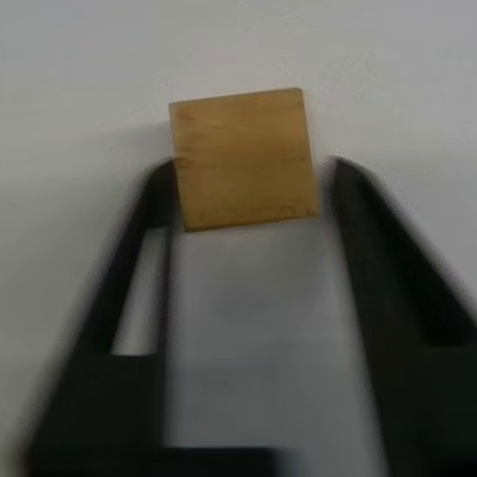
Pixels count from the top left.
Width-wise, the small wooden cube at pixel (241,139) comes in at 0.028 meters.
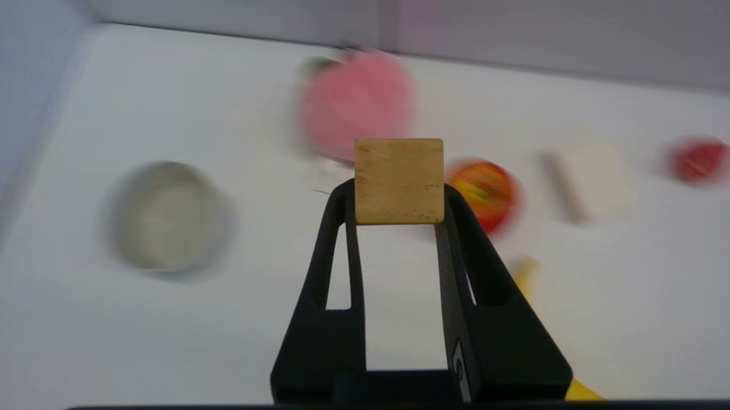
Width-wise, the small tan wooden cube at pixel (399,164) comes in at 0.027 meters.
